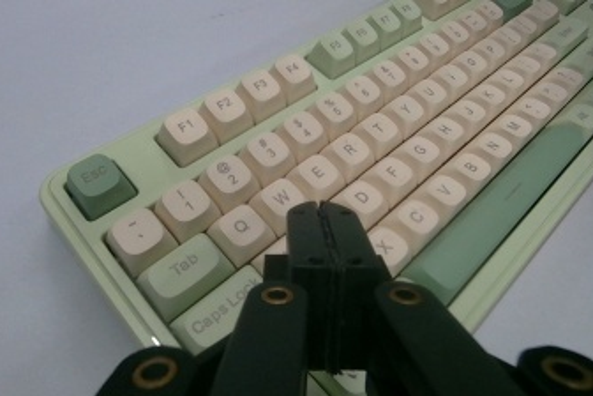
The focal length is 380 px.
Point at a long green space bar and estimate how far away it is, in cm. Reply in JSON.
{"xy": [442, 269], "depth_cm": 13.2}
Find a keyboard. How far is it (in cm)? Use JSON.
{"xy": [443, 117], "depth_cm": 17.2}
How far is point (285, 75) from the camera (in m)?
0.168
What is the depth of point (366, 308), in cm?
7.1
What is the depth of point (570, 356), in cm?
5.6
